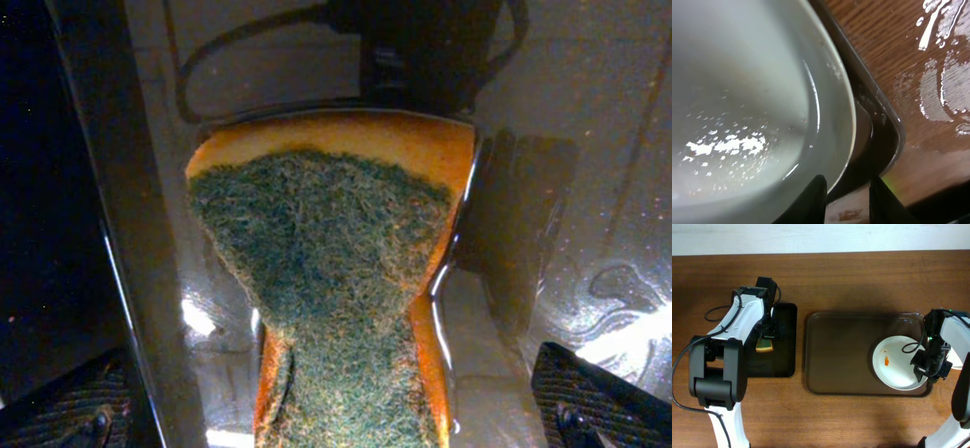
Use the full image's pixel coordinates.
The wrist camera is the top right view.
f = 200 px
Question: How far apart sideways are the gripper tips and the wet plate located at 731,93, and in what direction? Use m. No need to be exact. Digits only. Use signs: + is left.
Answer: +0.05

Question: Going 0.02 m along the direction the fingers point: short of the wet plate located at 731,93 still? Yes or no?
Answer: no

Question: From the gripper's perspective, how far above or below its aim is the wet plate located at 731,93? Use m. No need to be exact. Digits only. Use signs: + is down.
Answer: -0.04

